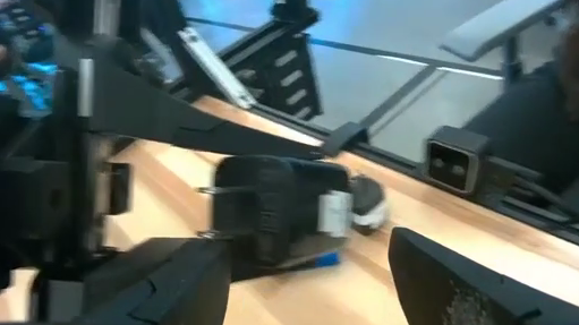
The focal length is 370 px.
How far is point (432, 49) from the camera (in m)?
2.156
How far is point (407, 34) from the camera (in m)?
2.372
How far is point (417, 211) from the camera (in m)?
0.327
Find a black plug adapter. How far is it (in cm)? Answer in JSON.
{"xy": [282, 197], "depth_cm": 11.9}
